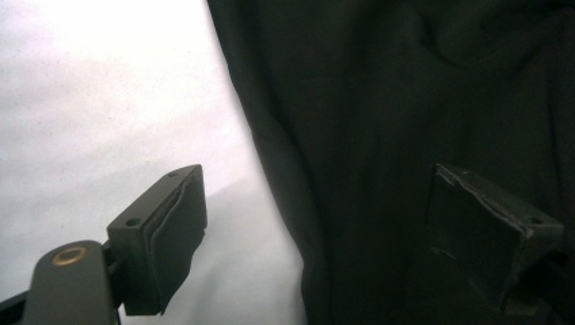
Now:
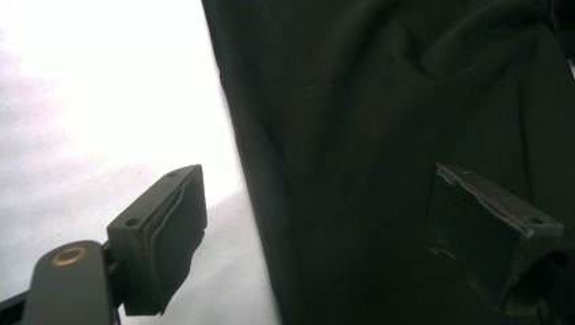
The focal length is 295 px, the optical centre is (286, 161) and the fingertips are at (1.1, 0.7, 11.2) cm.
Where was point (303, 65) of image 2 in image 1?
[313, 56]
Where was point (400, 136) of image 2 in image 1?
[420, 129]
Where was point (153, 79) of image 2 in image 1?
[159, 65]
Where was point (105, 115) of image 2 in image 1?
[110, 101]
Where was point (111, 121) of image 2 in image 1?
[117, 107]
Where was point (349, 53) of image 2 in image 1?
[361, 42]
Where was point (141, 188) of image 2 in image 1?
[147, 180]
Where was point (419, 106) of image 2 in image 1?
[438, 96]
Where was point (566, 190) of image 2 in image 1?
out of view
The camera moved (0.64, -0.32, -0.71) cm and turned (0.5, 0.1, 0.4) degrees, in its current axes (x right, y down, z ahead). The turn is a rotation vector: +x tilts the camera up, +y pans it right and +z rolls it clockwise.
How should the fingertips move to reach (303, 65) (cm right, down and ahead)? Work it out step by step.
In image 1: (313, 56)
Lens distortion: small
With the camera's turn undone = (313, 56) rotated by (-0.5, -0.1, -0.4) degrees = (312, 59)
Shift in x = 312 - 303 = 9 px, too small to triangulate
Depth ≈ 15.6 cm
Right of the camera = (x - centre x) · depth / focal length = (303 - 286) · 15.6 / 295 = 0.9 cm
Down from the camera = (y - centre y) · depth / focal length = (65 - 161) · 15.6 / 295 = -5.1 cm
Offset = (right, down, depth) - fingertips = (0.9, -5.1, 15.6) - (1.1, 0.7, 11.2) = (-0.2, -5.8, 4.4) cm
Between the fingers? no
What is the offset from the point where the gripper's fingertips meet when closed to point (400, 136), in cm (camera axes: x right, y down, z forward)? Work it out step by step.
In image 1: (420, 129)
Lens distortion: small
With the camera's turn undone = (420, 129) rotated by (-0.5, -0.1, -0.4) degrees = (419, 131)
Shift in x = 419 - 400 = 19 px
Pixels from centre = 419 - 286 = 133 px
Depth = (focal length · move right - pixels from centre · move ahead) / shift = (295 · 0.64 - 133 · (-0.71)) / 19 = (188.8 - (-94.43)) / 19 = 283.23 / 19 = 14.9 cm
Right of the camera = (x - centre x) · depth / focal length = (400 - 286) · 14.9 / 295 = 5.8 cm
Down from the camera = (y - centre y) · depth / focal length = (136 - 161) · 14.9 / 295 = -1.3 cm
Offset = (right, down, depth) - fingertips = (5.8, -1.3, 14.9) - (1.1, 0.7, 11.2) = (4.7, -2.0, 3.7) cm
Between the fingers? no
